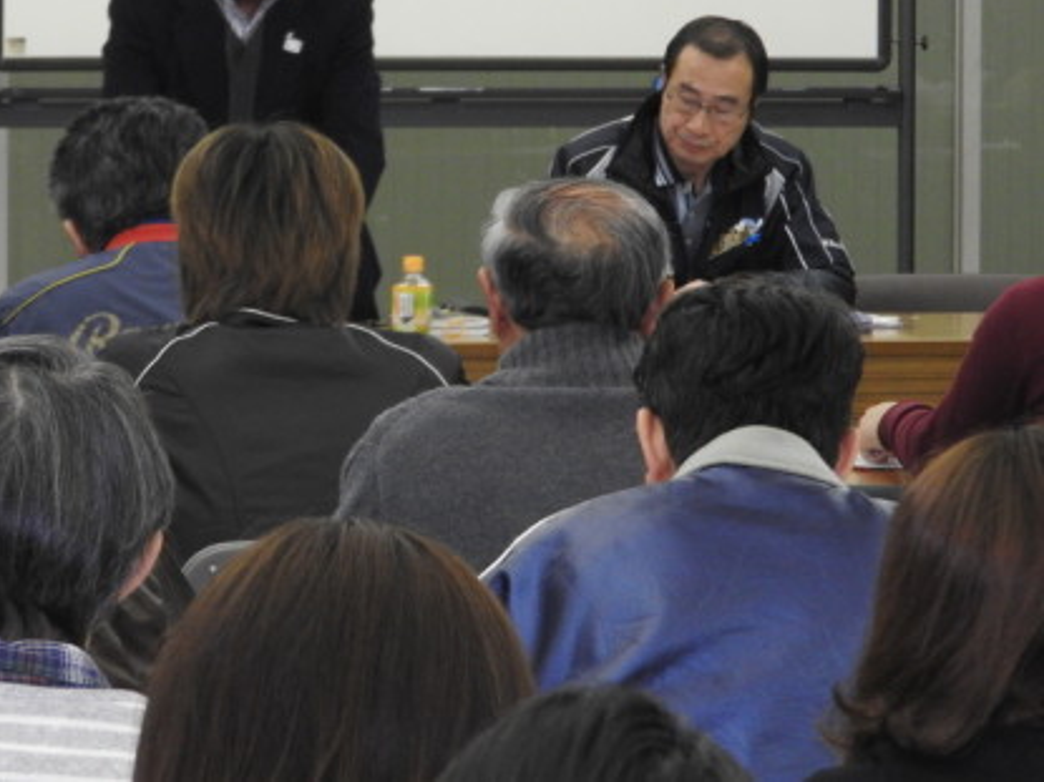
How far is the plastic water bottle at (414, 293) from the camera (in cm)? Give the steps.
Edge pixels: (415, 254), (412, 332)
Real size ≈ 12.2 cm
Size in pixels = √((415 − 412)² + (332 − 254)²) = 78 px
Focal length ≈ 7840 px
Distance = focal length × real size / size in pixels = 7840 × 12.2 / 78 = 1226.3 cm
